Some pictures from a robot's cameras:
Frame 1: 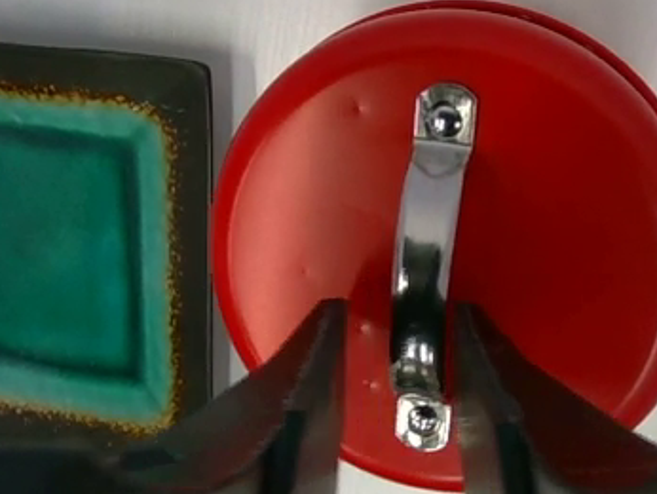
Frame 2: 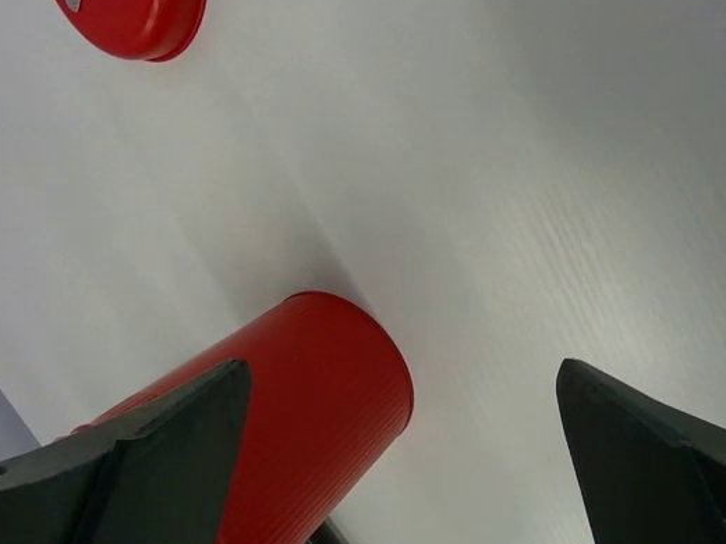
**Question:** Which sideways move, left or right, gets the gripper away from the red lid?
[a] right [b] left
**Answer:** a

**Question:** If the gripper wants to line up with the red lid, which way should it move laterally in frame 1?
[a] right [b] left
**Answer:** a

